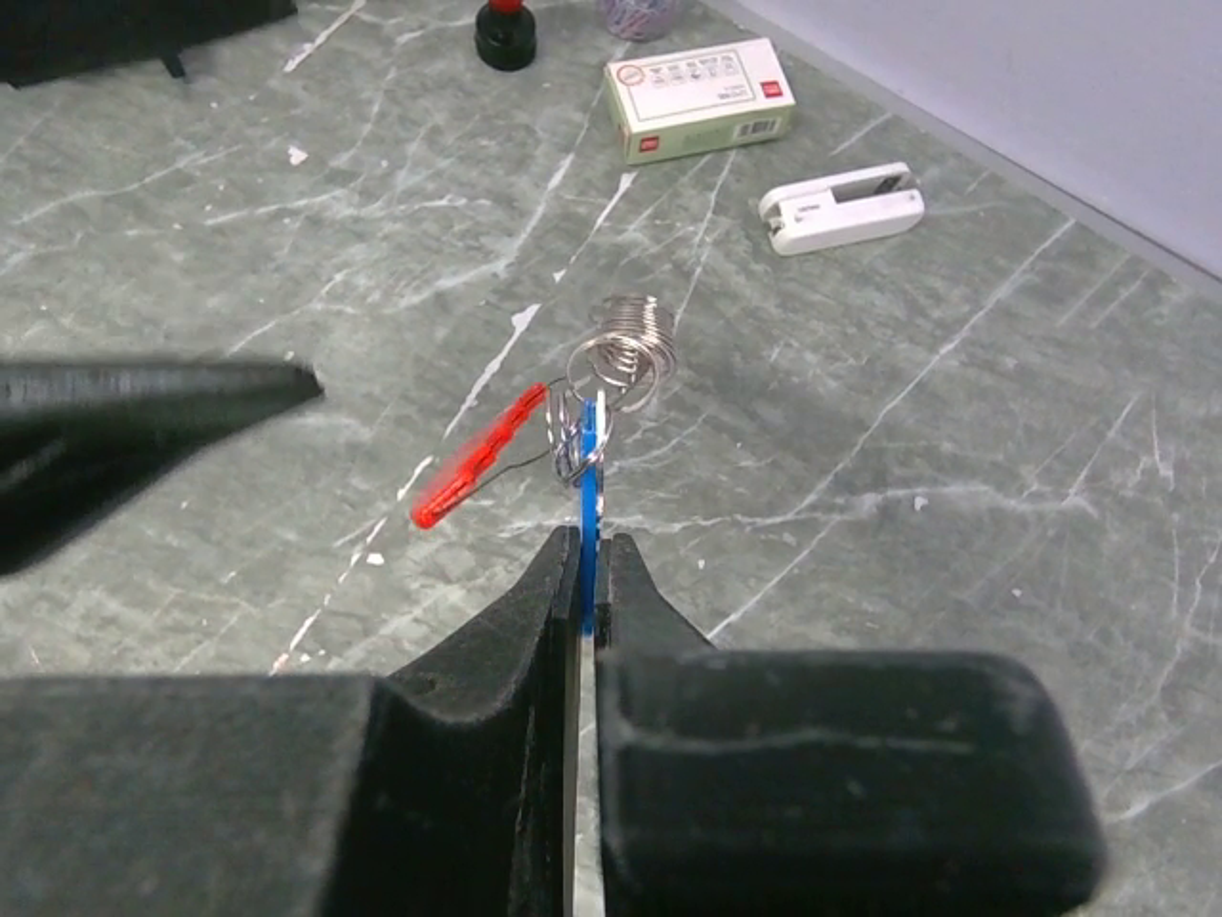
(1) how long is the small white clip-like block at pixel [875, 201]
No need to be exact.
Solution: 10 centimetres
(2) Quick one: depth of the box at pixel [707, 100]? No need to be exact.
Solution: 47 centimetres
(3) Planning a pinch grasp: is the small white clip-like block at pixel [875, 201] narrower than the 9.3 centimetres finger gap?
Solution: yes
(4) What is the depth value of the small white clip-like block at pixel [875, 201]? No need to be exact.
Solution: 47 centimetres
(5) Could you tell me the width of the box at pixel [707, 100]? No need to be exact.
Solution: 6 centimetres
